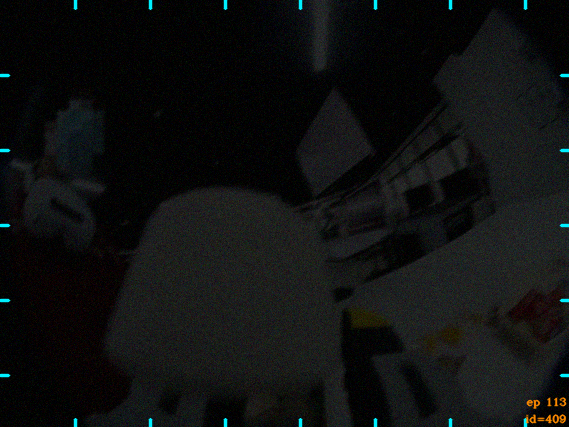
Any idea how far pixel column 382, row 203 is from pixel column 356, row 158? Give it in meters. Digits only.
0.212
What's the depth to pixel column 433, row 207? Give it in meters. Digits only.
2.268
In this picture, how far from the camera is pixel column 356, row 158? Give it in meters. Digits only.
0.691
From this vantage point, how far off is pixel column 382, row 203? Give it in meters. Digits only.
0.720
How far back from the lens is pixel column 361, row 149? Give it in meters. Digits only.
0.652
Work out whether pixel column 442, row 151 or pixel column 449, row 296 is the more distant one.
pixel column 442, row 151
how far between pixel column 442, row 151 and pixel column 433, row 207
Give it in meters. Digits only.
1.634
